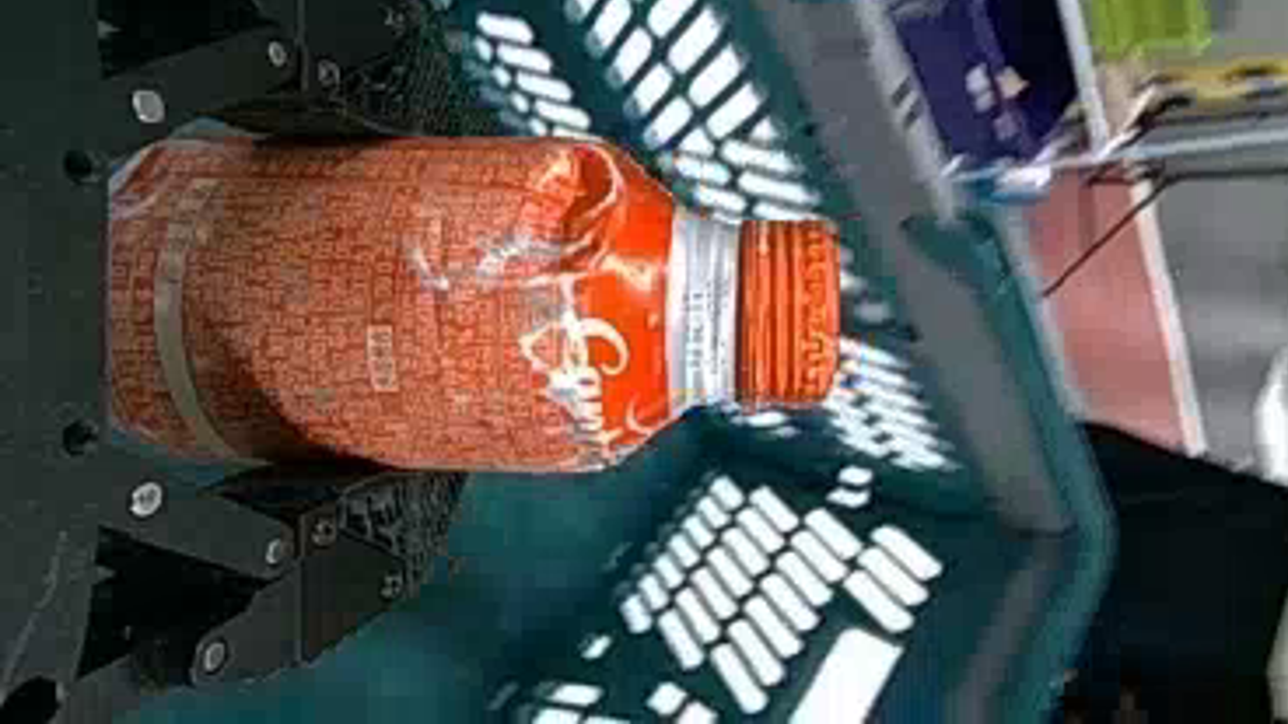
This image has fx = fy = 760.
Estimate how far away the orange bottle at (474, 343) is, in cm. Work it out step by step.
Real size ≈ 5.9 cm
Opposite edges: (474, 141), (474, 466)
Size in the image = 466 − 141 = 325 px
Depth = focal length × real size ÷ size in the image = 760 × 5.9 ÷ 325 = 13.8 cm
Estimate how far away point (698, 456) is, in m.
0.479
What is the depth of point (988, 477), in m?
0.321
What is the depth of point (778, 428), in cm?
42.0
